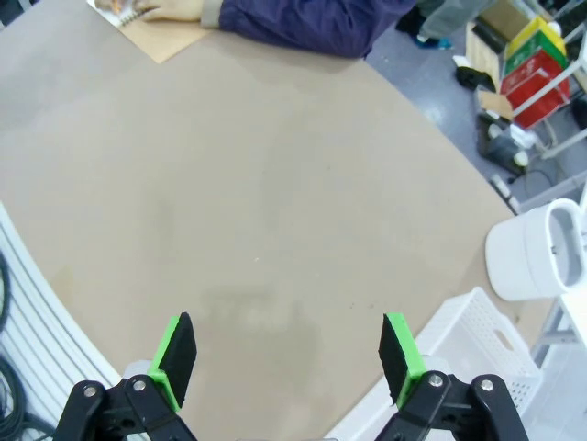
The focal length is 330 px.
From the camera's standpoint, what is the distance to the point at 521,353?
0.37 meters

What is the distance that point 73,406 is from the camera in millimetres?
73

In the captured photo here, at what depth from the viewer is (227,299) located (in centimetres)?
39.2

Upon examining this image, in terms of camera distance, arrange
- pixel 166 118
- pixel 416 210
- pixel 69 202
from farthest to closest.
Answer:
pixel 416 210 → pixel 166 118 → pixel 69 202

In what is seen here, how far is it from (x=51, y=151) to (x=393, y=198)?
0.51 meters

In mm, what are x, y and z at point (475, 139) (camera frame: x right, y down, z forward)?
(1017, -504, 1642)

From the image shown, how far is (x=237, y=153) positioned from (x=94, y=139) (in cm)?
21.2

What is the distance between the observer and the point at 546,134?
1.78 meters

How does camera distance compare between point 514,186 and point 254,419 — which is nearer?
point 254,419

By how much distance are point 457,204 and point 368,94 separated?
226 mm

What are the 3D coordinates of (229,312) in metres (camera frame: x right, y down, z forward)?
(-0.078, 0.101, 0.389)

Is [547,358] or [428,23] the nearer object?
[547,358]

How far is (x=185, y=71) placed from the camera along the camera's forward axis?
17.89 inches

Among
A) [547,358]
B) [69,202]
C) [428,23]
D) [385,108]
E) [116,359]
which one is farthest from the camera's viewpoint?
[428,23]

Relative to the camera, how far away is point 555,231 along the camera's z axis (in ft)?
1.39

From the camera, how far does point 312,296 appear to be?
1.351 ft

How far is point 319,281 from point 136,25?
525mm

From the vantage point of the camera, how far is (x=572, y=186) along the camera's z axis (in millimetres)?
1189

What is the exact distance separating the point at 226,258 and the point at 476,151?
1699 mm

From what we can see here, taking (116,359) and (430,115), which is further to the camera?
(430,115)

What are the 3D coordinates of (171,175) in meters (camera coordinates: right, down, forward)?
(-0.162, -0.070, 0.415)

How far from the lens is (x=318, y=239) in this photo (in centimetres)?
43.0

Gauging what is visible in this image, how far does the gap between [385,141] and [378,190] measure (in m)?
0.09
